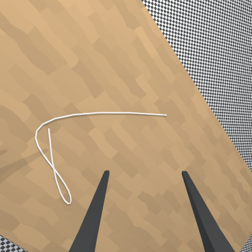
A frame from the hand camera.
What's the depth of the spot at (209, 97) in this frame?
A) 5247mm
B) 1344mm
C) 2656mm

B) 1344mm

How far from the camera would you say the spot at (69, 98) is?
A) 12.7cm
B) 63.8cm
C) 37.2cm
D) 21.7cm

C) 37.2cm

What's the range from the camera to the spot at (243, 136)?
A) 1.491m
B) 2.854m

A) 1.491m

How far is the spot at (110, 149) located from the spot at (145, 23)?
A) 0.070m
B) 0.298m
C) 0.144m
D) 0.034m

B) 0.298m

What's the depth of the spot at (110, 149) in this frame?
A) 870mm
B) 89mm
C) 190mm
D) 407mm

D) 407mm

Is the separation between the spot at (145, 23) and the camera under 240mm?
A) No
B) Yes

A) No

